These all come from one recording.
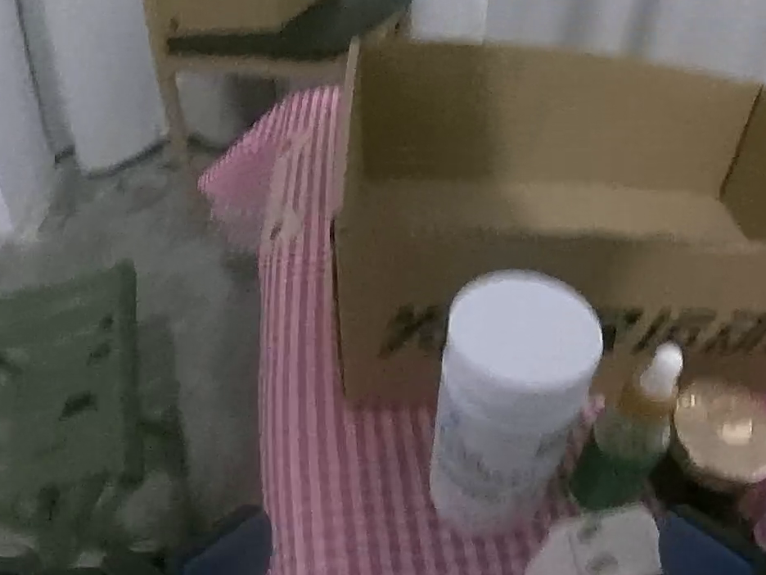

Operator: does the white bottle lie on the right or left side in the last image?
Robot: right
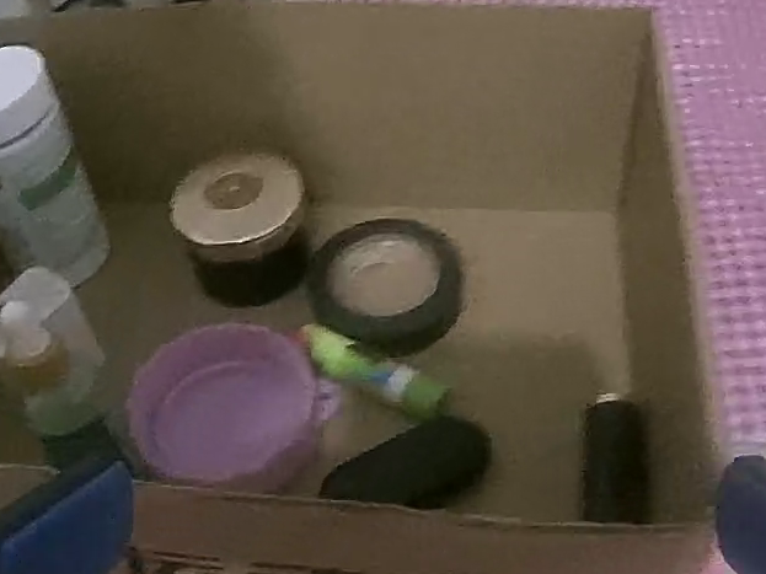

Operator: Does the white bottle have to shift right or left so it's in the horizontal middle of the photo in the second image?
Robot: right
